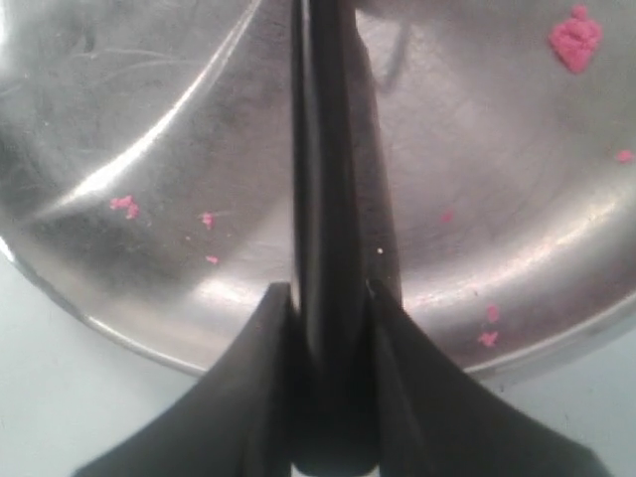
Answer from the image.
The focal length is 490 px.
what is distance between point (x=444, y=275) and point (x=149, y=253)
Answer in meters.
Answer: 0.084 meters
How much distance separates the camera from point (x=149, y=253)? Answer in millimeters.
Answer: 144 millimeters
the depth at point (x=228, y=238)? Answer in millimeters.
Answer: 142 millimeters
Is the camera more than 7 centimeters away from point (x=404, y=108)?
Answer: yes
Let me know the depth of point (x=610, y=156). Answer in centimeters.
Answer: 12.5 centimeters
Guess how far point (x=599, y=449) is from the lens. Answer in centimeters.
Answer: 12.8 centimeters
